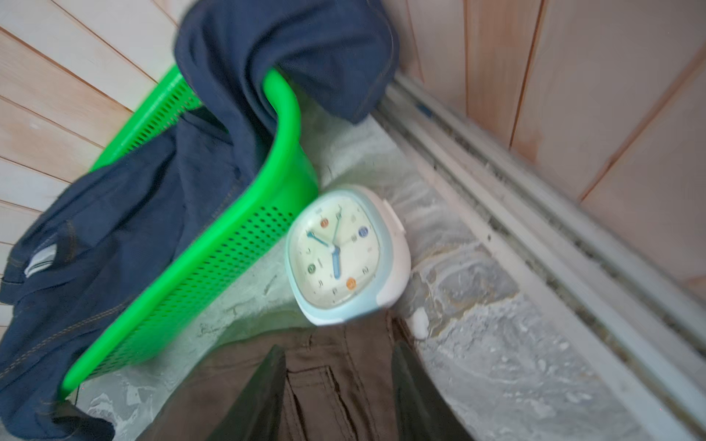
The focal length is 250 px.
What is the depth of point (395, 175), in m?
0.222
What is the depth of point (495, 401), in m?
0.145
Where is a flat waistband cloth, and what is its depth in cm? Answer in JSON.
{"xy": [335, 385], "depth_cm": 16.4}
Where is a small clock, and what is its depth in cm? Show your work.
Pixel: (344, 255)
Endpoints: (324, 193), (366, 313)
Size in pixels = √((366 - 324)² + (313 - 193)²) = 127 px
True size ≈ 9.6 cm
Depth = focal length · true size / size in pixels = 250 · 9.6 / 127 = 18.9 cm
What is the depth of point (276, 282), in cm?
25.1
